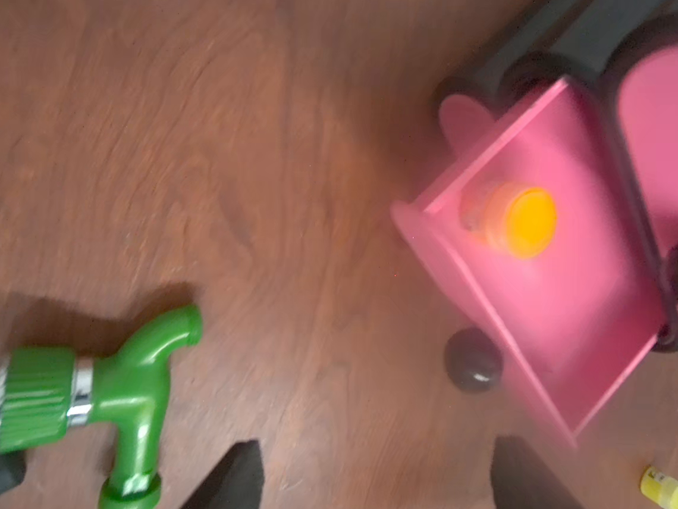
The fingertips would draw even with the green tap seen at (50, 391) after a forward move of 5.6 cm.
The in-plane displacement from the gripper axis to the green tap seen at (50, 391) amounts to 13.8 cm left and 4.6 cm down.
